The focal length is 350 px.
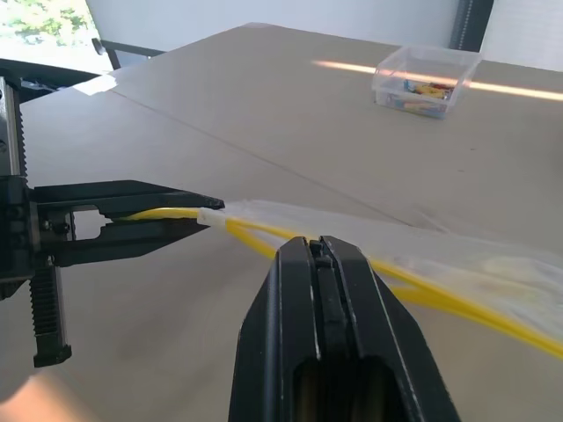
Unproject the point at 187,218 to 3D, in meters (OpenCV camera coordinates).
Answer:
(-0.037, 0.003, 0.146)

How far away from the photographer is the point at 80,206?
0.15 meters

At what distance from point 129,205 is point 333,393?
123mm

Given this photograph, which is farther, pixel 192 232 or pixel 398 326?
pixel 192 232

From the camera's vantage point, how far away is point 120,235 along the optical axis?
0.15 m

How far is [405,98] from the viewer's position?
41.2 centimetres

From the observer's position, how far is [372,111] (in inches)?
16.76

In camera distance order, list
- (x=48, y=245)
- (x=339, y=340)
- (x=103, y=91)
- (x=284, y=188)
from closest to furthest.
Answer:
(x=339, y=340)
(x=48, y=245)
(x=284, y=188)
(x=103, y=91)

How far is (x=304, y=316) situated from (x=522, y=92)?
0.51m

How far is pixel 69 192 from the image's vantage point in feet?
0.48

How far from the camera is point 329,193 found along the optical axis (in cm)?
31.4

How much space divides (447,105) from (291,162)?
0.621 ft

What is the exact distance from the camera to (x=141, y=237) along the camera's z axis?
0.15 meters

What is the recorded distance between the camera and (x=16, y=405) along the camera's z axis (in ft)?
0.65

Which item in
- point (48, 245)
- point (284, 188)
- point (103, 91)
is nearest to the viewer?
point (48, 245)

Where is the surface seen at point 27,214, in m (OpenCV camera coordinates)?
(-0.096, 0.001, 0.133)

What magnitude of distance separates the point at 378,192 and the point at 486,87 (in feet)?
0.92

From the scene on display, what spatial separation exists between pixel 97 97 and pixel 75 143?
148 millimetres

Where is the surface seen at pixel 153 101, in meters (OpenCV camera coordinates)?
(-0.178, -0.161, 0.505)

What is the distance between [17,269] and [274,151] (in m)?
0.28

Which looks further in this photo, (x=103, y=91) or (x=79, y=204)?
(x=103, y=91)

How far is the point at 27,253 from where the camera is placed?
133 millimetres

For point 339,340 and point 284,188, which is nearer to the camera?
point 339,340
